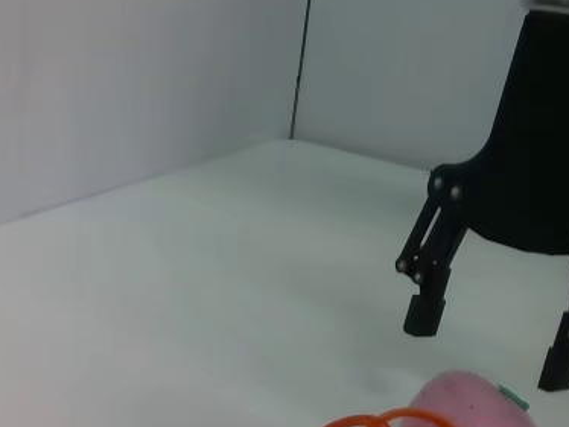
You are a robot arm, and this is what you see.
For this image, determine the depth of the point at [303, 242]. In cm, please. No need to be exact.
roughly 63 centimeters
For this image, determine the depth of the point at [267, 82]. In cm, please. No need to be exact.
roughly 84 centimeters
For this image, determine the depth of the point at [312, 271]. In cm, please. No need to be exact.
roughly 59 centimeters
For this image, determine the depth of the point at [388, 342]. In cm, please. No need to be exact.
roughly 50 centimeters
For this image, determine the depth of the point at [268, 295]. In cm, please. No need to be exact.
roughly 54 centimeters
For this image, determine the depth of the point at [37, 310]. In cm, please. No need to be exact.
roughly 49 centimeters
